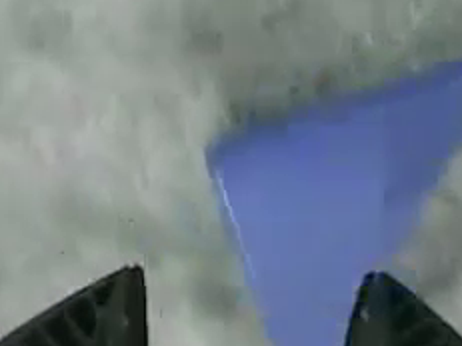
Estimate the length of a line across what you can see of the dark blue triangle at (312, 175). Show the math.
True size ~ 3.3 cm
Endpoints: (239, 132), (407, 233)
Apparent size = sqrt((407 - 239)**2 + (233 - 132)**2) = 196 px
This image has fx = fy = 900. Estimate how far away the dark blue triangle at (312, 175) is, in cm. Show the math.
Depth = focal length * true size / apparent size = 900 * 3.3 / 196 = 15.2 cm
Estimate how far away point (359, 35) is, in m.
0.143
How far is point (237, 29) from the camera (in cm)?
14.4
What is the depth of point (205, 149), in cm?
15.0
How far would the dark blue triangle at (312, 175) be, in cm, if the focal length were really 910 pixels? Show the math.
Depth = focal length * true size / apparent size = 910 * 3.3 / 196 = 15.3 cm
